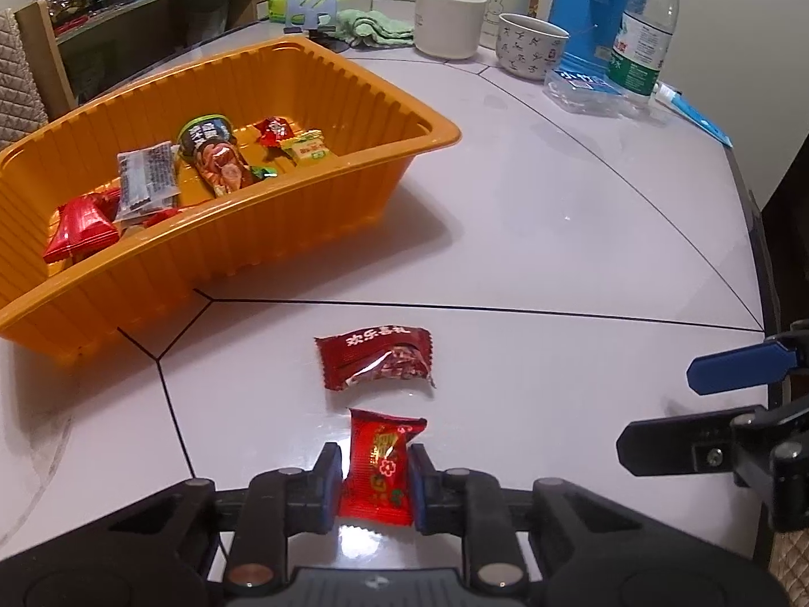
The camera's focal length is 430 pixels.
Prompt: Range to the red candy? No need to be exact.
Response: 6 in

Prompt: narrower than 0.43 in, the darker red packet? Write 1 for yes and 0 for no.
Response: 0

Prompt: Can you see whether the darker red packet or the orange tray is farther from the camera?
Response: the orange tray

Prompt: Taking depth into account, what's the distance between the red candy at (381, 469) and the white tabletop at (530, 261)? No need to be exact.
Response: 7 in

